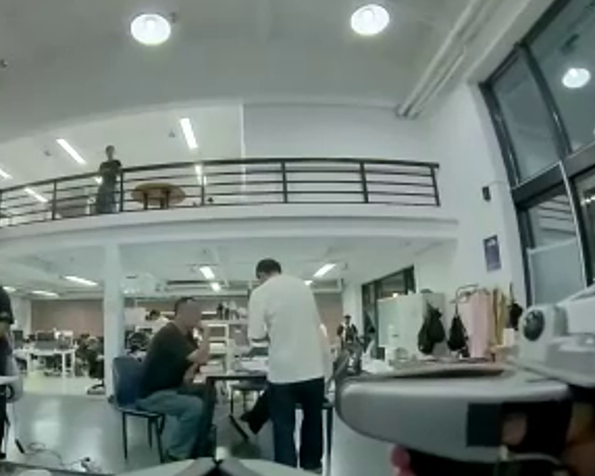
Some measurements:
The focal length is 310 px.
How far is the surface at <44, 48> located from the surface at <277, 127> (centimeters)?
437.4 cm.
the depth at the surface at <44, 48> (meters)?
4.164 m.
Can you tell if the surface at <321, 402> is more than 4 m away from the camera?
Nope.
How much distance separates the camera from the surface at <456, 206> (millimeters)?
5215 mm.
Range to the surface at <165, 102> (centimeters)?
504.5 cm.
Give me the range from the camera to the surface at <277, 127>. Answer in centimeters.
560.6 cm.
